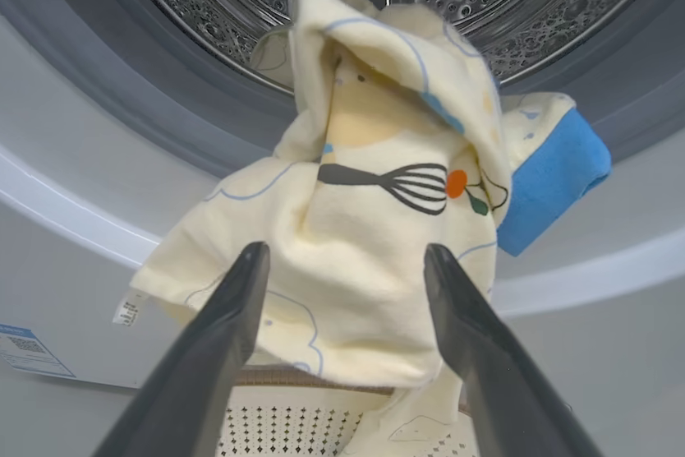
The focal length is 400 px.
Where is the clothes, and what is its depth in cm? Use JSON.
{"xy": [364, 265], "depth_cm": 14.7}
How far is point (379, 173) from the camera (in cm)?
14.3
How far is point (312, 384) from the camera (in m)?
0.303
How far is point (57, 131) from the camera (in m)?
0.180
